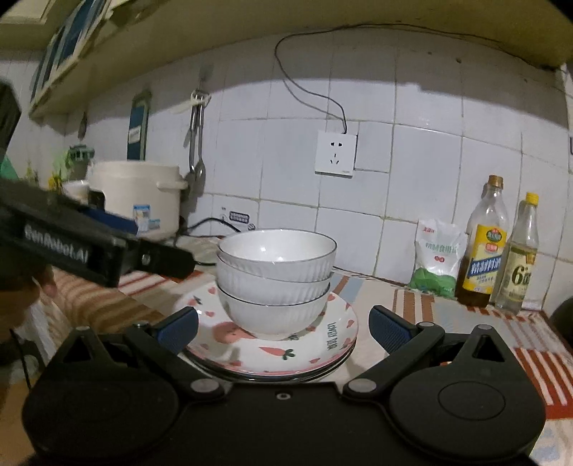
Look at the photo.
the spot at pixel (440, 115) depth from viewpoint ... 437 millimetres
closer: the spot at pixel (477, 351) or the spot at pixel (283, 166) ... The spot at pixel (477, 351)
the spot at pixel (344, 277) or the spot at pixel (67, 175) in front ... The spot at pixel (344, 277)
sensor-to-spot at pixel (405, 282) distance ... 546 millimetres
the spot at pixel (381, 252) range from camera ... 560 millimetres
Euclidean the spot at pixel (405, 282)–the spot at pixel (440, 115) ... 375 millimetres
